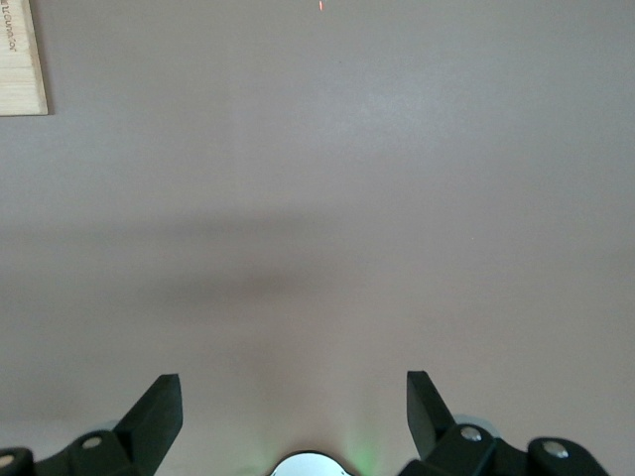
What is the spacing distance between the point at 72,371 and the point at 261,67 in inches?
24.04

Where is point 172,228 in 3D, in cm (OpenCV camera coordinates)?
(-23.7, -1.8, 61.3)

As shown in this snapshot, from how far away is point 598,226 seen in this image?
1.959 ft

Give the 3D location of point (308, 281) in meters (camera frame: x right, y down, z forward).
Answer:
(-0.020, 0.068, 0.629)

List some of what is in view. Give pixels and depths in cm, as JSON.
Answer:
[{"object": "cutting board", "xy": [22, 59], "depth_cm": 55.6}]

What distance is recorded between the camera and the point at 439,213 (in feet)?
1.965

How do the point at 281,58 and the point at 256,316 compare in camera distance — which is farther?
the point at 256,316

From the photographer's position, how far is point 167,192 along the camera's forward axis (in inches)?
23.64

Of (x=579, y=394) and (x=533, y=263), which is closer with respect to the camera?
(x=533, y=263)

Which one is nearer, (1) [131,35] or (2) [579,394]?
(1) [131,35]

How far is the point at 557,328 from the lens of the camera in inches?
25.08

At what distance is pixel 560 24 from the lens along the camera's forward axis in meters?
0.535

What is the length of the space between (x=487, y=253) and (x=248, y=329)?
0.412 meters

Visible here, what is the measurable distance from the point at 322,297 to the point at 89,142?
1.436 feet

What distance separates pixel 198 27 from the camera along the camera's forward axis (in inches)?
21.51

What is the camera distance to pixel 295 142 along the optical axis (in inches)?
22.80

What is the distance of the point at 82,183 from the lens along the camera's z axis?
0.600 meters

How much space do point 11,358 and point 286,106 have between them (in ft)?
2.125
